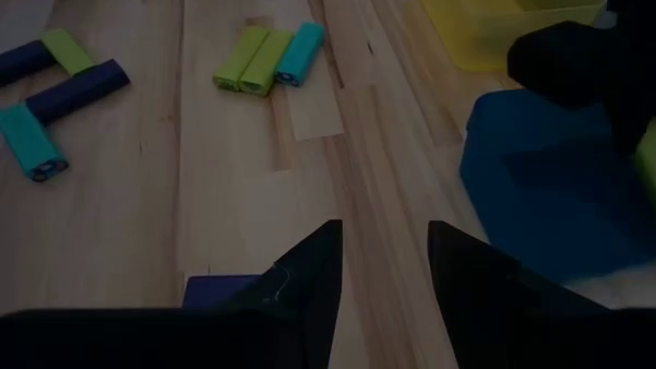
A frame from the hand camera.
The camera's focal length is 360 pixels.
Tell me how to nudge the arm so it's aiming right at the cyan block at pixel column 301, row 52.

0.058 meters left; 0.045 meters up

Where along the depth axis is the cyan block at pixel column 301, row 52, counting from the camera?

0.331 meters

